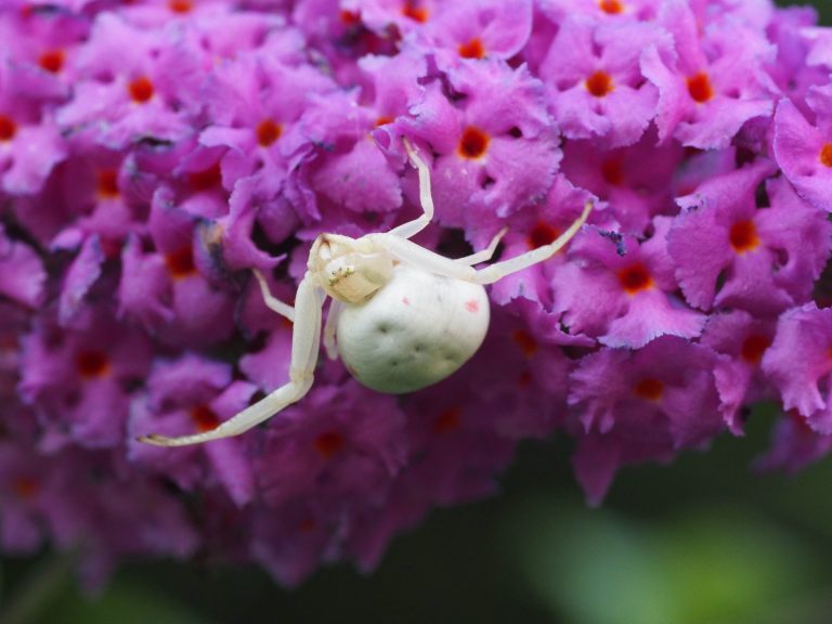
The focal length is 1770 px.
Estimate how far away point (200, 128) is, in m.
0.10
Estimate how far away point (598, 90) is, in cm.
9.7
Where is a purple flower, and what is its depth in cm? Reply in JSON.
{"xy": [486, 140], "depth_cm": 9.6}
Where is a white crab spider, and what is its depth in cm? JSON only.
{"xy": [384, 311], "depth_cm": 9.1}
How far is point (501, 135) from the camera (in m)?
0.10
